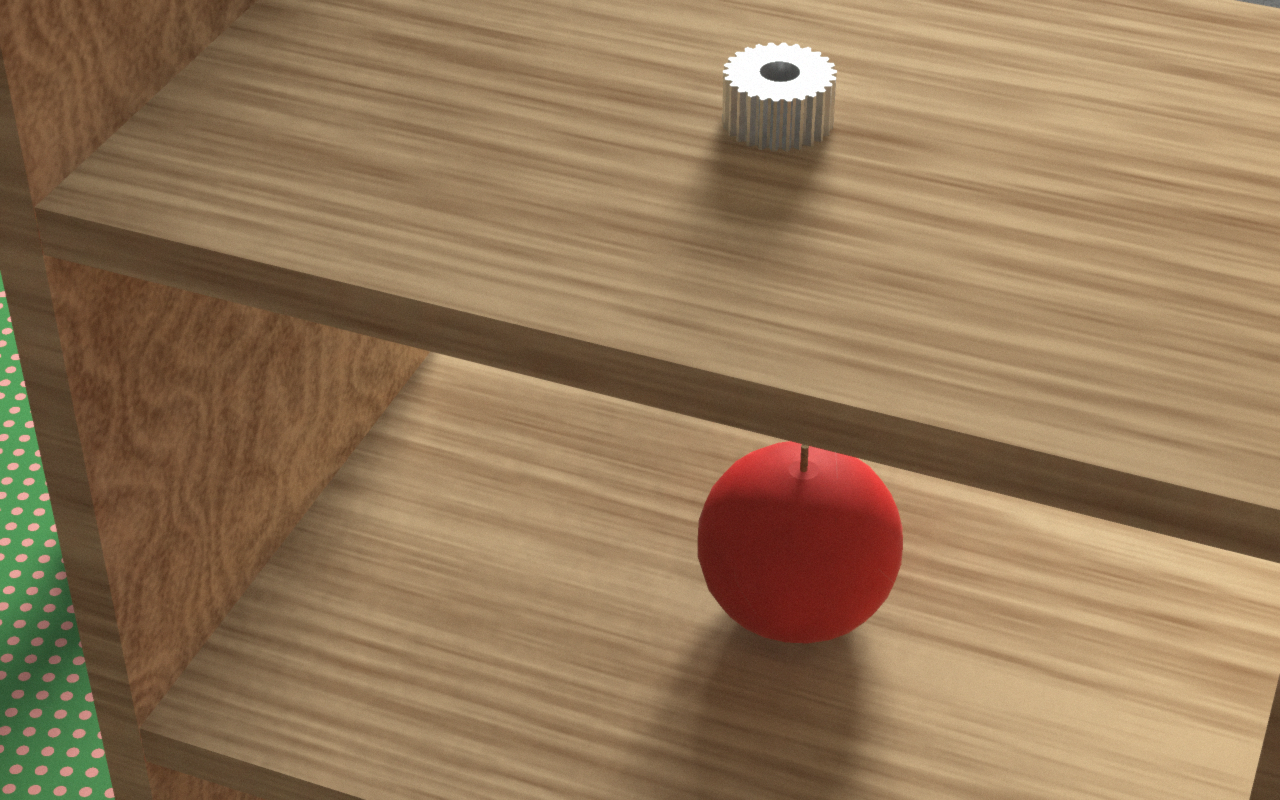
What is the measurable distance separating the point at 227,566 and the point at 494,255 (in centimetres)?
22.7

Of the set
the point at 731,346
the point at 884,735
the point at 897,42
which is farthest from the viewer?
the point at 884,735

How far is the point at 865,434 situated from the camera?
1.839ft

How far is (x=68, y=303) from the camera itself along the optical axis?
0.65m

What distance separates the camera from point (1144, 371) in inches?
22.33

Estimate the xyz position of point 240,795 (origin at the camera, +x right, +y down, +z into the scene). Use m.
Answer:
(-0.145, 0.144, 0.839)

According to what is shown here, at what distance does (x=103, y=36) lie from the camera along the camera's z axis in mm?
637

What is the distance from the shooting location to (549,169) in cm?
63.8

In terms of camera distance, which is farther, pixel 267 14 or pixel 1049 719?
pixel 1049 719

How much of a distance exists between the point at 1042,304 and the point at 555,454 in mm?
306

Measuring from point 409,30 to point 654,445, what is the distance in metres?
0.22

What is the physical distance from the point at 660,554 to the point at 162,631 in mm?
177

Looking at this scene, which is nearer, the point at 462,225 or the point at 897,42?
the point at 462,225

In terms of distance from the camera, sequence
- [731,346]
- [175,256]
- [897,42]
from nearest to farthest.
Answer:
1. [731,346]
2. [175,256]
3. [897,42]

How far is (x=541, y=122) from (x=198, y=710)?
0.24m

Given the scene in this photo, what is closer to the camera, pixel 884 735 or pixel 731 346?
pixel 731 346

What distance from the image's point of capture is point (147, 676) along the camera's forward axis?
0.75 m

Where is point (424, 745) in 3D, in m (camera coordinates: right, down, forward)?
(-0.070, 0.112, 0.746)

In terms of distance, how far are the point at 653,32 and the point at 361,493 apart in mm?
232

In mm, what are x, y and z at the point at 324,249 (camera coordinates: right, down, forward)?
(-83, -40, 609)

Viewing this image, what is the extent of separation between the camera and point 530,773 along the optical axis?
2.418ft

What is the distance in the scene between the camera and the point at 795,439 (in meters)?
0.57

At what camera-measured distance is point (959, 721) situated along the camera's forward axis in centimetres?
75.4
